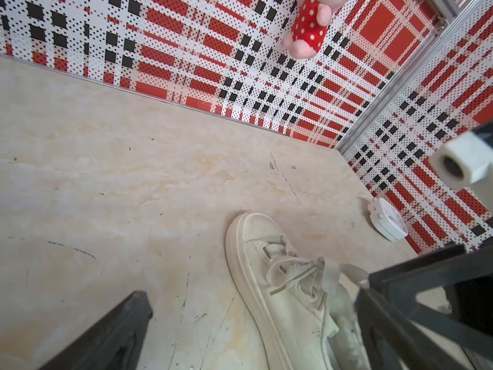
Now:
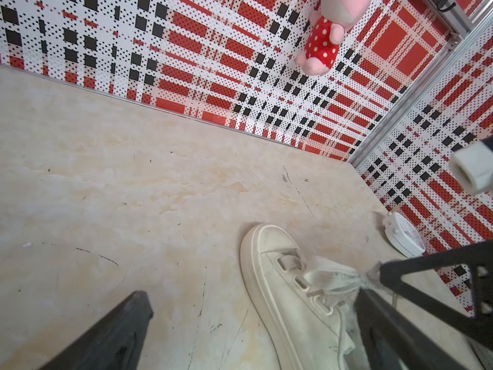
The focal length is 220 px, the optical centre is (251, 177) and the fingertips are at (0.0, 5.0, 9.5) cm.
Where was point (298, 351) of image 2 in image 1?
[282, 337]
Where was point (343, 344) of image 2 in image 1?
[327, 328]
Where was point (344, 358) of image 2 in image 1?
[327, 342]
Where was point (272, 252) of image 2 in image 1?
[258, 241]
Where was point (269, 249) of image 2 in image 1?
[254, 238]
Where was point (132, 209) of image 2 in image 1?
[110, 199]
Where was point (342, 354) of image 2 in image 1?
[325, 338]
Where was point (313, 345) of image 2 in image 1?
[296, 330]
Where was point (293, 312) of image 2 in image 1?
[277, 299]
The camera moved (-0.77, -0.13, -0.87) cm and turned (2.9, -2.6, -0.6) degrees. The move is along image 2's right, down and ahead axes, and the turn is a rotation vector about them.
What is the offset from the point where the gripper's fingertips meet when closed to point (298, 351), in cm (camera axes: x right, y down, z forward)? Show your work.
In image 1: (282, 337)
Lens distortion: small
Corrected for the turn = (282, 337) rotated by (-2.9, 2.6, 0.6) degrees = (292, 356)
Parallax in x = 292 - 298 = -6 px, too small to triangulate
Depth ≈ 22.2 cm
Right of the camera ≈ 4.8 cm
Down from the camera ≈ 16.4 cm
Offset = (right, down, depth) - fingertips = (4.8, 16.4, 22.2) - (0.0, 5.0, 9.5) = (4.8, 11.4, 12.7) cm
Between the fingers? no
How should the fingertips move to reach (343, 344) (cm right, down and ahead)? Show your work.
In image 1: (327, 328)
Lens distortion: small
Corrected for the turn = (327, 328) rotated by (-2.9, 2.6, 0.6) degrees = (340, 349)
Parallax in y = 349 - 344 = 5 px, too small to triangulate
Depth ≈ 20.9 cm
Right of the camera ≈ 8.8 cm
Down from the camera ≈ 14.9 cm
Offset = (right, down, depth) - fingertips = (8.8, 14.9, 20.9) - (0.0, 5.0, 9.5) = (8.8, 9.9, 11.4) cm
Between the fingers? no
